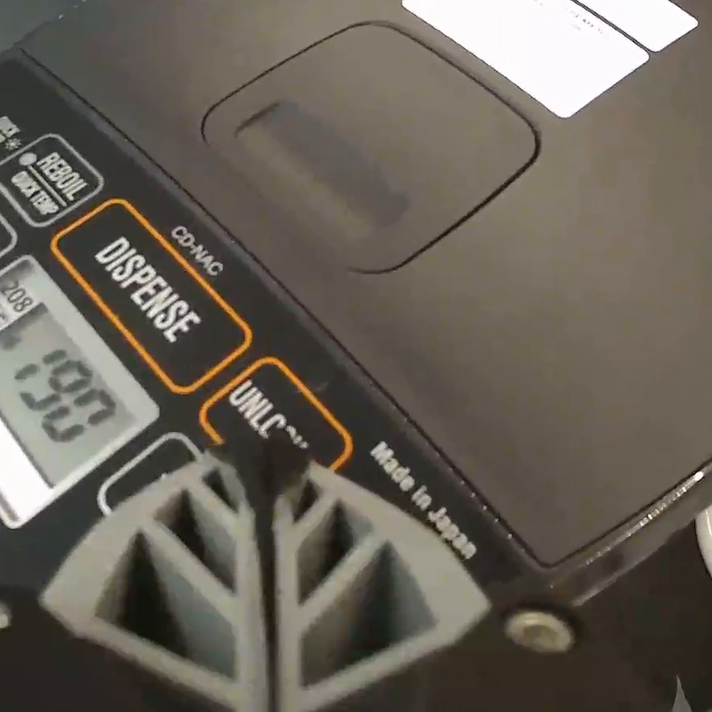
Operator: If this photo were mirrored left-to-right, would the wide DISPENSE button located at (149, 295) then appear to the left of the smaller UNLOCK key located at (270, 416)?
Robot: No.
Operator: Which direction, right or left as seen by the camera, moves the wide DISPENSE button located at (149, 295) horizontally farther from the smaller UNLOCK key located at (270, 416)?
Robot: Left.
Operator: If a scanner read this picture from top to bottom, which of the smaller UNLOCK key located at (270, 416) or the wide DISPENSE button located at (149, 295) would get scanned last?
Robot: The smaller UNLOCK key.
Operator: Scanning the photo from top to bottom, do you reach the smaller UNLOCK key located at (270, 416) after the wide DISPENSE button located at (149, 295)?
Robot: Yes.
